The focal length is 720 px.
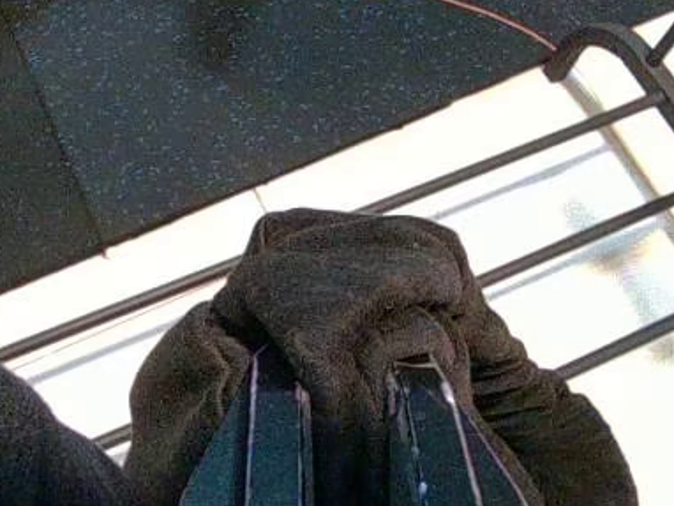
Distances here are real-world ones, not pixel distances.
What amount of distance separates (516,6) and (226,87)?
396 mm

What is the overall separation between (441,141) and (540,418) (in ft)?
2.442

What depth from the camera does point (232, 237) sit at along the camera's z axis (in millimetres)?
793

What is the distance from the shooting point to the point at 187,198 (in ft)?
2.625

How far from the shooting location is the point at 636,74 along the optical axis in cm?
79.9

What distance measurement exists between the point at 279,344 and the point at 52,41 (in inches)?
34.89

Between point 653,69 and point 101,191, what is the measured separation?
61.5 cm

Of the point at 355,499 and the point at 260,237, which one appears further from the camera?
the point at 260,237

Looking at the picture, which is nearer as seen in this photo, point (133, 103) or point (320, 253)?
point (320, 253)

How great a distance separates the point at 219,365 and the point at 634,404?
74.7 centimetres

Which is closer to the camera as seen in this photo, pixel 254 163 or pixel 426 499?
pixel 426 499

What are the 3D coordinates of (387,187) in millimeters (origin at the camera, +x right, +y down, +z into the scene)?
(57, -76, 840)

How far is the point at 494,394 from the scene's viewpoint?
0.144 metres

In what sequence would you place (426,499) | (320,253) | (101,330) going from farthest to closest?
(101,330) > (320,253) > (426,499)

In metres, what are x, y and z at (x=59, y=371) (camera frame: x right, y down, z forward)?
(-0.288, 0.123, 0.720)

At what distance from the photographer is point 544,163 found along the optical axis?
87.2 cm

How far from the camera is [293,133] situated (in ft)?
2.772

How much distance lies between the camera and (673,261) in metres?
0.839

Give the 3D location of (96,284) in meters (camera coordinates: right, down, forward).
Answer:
(-0.261, 0.035, 0.758)

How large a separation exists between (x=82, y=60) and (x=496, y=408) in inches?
32.86

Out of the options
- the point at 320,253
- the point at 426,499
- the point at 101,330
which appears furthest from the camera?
the point at 101,330

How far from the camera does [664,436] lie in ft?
2.489

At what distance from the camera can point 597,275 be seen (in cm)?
82.1
